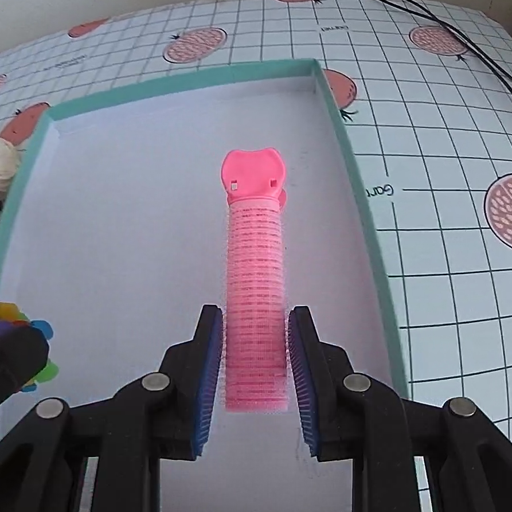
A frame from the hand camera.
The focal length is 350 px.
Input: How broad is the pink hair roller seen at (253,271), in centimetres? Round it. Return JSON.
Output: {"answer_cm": 2}
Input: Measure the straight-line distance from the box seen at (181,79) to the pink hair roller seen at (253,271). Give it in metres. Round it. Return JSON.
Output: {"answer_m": 0.19}
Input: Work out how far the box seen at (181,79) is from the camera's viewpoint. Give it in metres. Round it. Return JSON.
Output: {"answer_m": 0.25}
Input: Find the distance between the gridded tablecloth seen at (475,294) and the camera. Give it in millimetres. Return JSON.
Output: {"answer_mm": 166}
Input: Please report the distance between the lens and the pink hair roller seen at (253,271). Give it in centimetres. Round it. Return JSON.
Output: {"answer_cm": 12}
